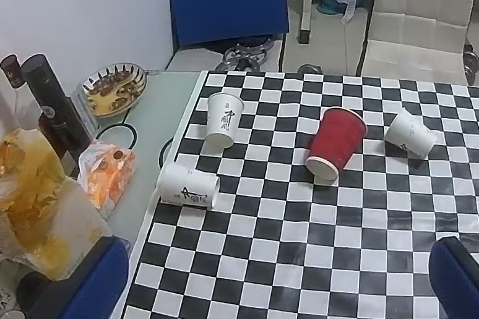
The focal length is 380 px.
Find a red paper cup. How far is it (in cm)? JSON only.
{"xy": [335, 143], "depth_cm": 64.8}
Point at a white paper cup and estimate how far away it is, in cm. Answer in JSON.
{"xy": [409, 134], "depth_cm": 67.1}
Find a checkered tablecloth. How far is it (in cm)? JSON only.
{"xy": [336, 267], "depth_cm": 56.3}
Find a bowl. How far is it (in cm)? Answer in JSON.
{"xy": [115, 89], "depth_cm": 83.8}
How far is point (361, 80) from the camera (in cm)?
85.3
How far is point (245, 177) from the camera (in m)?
0.69
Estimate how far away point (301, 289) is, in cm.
54.2
